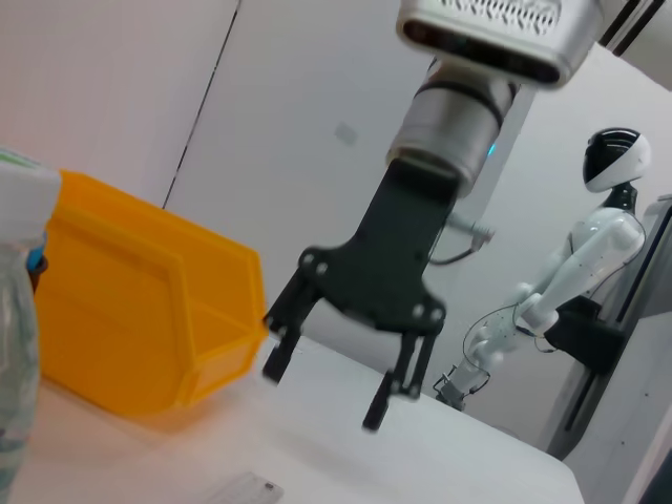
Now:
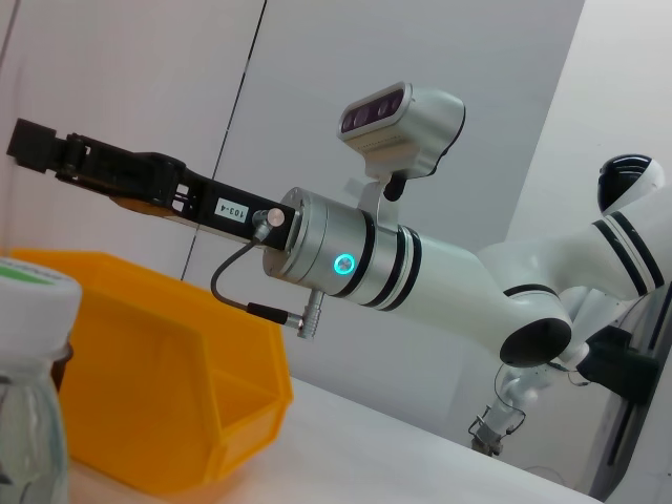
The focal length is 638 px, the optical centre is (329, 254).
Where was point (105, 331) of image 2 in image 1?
[82, 249]
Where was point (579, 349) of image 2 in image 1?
[548, 316]
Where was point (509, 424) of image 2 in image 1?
[473, 384]
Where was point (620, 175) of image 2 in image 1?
[607, 148]
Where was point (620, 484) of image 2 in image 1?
[574, 448]
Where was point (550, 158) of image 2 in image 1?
[541, 125]
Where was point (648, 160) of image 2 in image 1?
[636, 134]
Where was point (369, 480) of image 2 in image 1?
[336, 420]
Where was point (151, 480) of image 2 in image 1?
[121, 401]
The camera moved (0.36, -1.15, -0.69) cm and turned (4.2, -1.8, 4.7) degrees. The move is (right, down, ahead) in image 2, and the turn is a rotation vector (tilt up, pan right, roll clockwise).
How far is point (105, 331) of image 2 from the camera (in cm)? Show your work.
Match in image 1: (82, 249)
Lens distortion: small
Corrected for the turn = (82, 249) rotated by (-4.2, 1.8, -4.7) degrees = (106, 315)
Parallax in y = 315 - 331 = -16 px
Pixels from centre = 315 - 254 = 61 px
Depth = (focal length * move down - pixels from centre * move ahead) / parallax = (638 * (-1.15) - 61 * (-0.69)) / (-16) = (-733.7 - (-42.09)) / (-16) = -691.61 / (-16) = 43.2 cm
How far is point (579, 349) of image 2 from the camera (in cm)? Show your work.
Match in image 1: (548, 316)
Lens distortion: small
Corrected for the turn = (548, 316) rotated by (-4.2, 1.8, -4.7) degrees = (579, 345)
Parallax in y = 345 - 349 = -4 px, too small to triangulate
Depth by eye ~ 180.1 cm
